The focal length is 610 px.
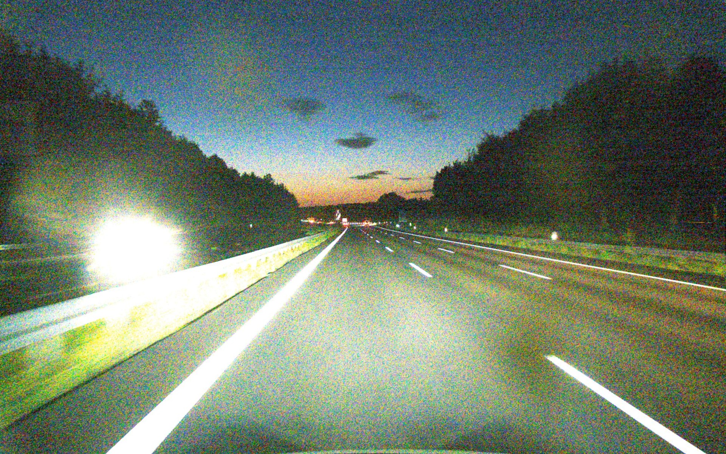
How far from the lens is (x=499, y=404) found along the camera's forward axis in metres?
5.36

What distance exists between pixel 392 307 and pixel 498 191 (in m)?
57.7

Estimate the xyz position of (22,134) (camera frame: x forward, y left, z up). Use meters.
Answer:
(35.41, 20.10, 4.88)

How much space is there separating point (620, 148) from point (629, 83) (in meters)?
4.07

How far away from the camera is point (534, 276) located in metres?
19.3

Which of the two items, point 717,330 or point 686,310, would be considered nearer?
point 717,330

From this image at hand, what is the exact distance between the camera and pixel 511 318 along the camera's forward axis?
10.5 meters

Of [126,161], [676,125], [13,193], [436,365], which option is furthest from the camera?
[126,161]

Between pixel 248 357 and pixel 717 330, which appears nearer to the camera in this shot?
pixel 248 357

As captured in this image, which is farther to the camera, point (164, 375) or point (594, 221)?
point (594, 221)

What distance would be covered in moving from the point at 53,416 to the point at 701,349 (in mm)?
7476

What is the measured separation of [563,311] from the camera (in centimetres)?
1128

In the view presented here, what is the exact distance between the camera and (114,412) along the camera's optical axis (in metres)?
4.97

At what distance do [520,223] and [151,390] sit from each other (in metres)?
65.6

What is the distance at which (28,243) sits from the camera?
1887 inches

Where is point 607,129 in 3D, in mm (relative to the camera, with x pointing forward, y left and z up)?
(43637, -17037, 6348)

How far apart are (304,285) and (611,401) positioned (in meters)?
10.7

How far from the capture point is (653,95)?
36.8m

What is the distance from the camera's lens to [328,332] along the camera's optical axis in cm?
873

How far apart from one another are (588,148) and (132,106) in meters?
57.7

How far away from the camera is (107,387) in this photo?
5.64m

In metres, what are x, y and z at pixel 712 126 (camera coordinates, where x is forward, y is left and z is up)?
(30.91, -17.39, 4.65)

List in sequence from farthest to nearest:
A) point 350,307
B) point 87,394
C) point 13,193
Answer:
point 13,193 > point 350,307 > point 87,394
